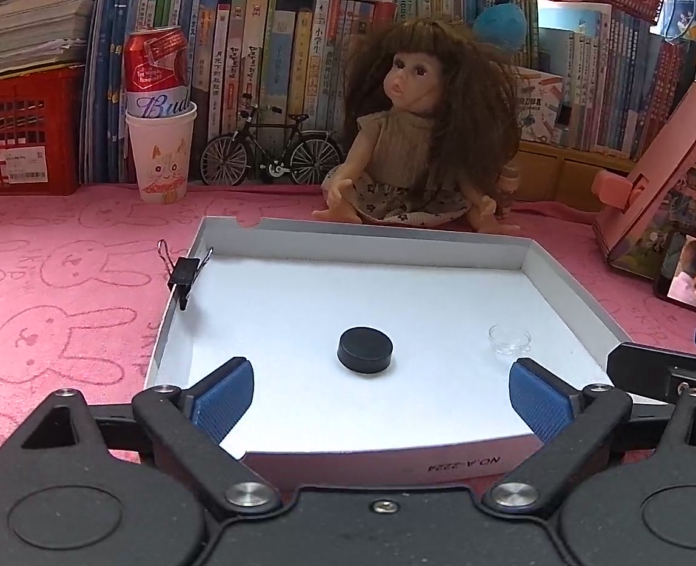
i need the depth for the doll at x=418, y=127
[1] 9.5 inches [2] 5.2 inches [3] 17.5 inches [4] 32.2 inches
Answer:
3
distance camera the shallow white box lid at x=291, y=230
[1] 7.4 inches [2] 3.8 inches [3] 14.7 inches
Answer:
3
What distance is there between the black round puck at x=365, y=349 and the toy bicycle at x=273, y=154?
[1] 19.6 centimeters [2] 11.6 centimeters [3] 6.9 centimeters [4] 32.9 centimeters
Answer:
4
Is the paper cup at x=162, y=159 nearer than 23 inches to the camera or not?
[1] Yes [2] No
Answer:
1
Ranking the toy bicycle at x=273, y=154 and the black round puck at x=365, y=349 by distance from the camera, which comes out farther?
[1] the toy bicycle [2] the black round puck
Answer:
1
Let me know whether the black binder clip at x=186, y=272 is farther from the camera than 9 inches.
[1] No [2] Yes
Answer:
2
